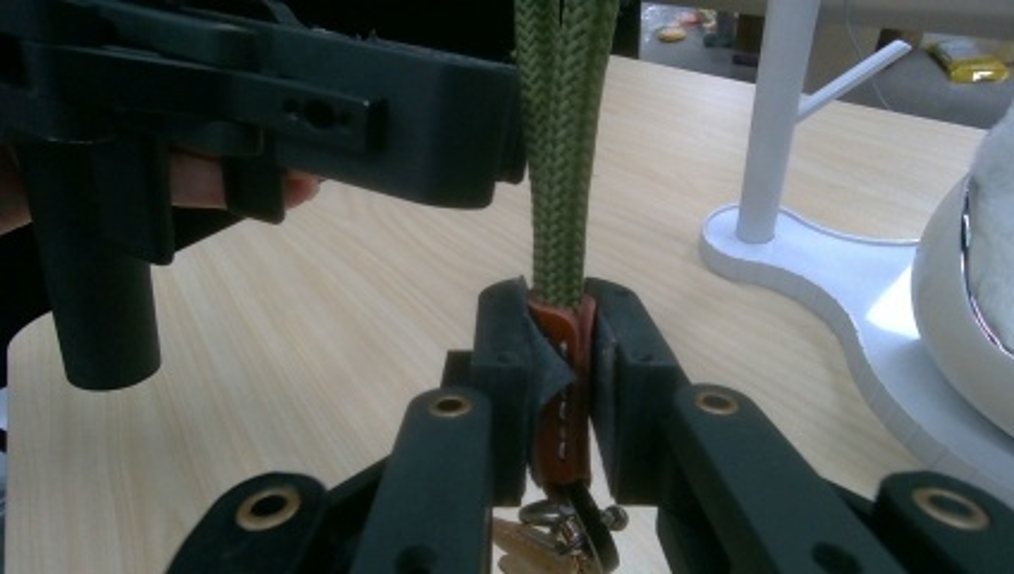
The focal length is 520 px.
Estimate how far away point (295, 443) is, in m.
0.254
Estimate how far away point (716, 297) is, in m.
0.281
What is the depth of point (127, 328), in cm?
15.2
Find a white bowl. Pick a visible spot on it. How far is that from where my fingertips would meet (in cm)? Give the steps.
Where the fingertips would meet: pixel (547, 317), depth ~ 11.2 cm
White bowl: pixel (974, 359), depth ~ 16.3 cm
Forward = object depth - fingertip depth = 16.3 - 11.2 = 5.1 cm
Right of the fingertips ~ 13.9 cm
Down from the fingertips ~ 1.7 cm
Straight-line distance = sqrt(forward**2 + right**2 + down**2) = sqrt(5.1**2 + 13.9**2 + 1.7**2) = 14.9 cm
